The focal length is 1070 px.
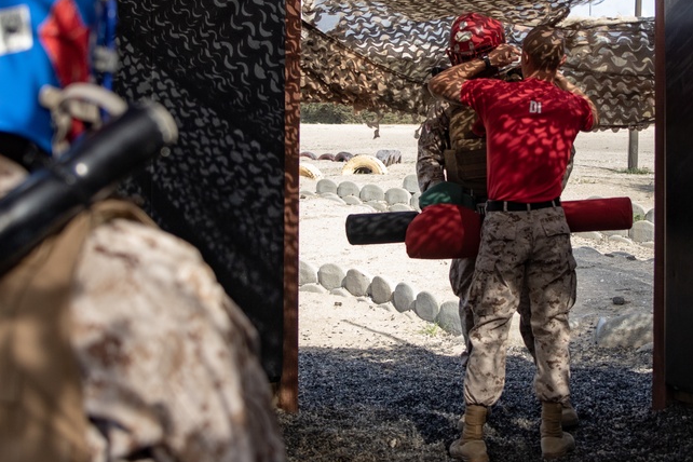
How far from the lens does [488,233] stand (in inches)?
180

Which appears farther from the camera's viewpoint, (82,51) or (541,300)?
(541,300)

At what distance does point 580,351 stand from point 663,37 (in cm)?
253

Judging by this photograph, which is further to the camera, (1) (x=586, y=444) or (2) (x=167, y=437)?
(1) (x=586, y=444)

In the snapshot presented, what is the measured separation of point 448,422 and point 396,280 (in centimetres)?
378

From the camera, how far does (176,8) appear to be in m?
5.00

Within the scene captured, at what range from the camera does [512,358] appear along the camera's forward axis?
6932 mm

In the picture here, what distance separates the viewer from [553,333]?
4692 mm

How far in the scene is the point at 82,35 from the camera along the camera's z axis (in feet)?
4.34

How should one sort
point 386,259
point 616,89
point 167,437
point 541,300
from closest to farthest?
point 167,437
point 541,300
point 616,89
point 386,259

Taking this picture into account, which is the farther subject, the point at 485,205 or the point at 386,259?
the point at 386,259

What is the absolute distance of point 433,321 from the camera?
804 centimetres

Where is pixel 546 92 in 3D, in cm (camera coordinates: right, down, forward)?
(84, -58, 447)

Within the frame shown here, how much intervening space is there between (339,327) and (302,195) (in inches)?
253

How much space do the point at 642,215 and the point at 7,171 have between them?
38.3 feet

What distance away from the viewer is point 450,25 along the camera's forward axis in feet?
18.7

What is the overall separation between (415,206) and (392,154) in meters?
8.06

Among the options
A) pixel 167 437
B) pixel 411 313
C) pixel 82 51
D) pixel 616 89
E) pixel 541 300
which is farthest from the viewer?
pixel 411 313

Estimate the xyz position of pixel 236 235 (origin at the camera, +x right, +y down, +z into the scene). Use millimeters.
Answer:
(-535, 24, 5218)

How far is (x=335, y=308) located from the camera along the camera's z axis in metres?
8.47

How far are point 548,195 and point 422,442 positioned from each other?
136 cm

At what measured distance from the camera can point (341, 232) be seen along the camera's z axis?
448 inches

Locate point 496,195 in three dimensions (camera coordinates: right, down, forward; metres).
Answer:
(0.64, -0.15, 4.56)
